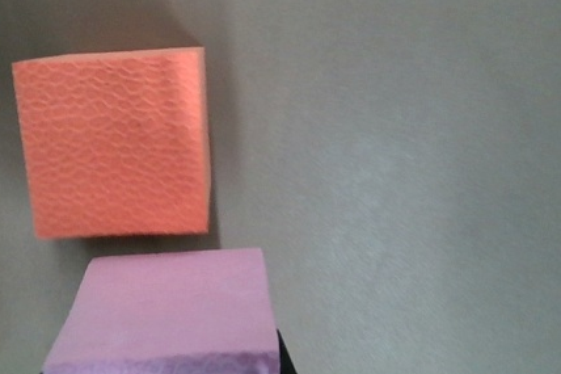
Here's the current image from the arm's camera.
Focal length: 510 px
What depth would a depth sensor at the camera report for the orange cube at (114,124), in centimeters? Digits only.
16.2
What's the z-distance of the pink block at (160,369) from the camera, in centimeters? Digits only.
11.9
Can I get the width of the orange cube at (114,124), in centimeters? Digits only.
6.0
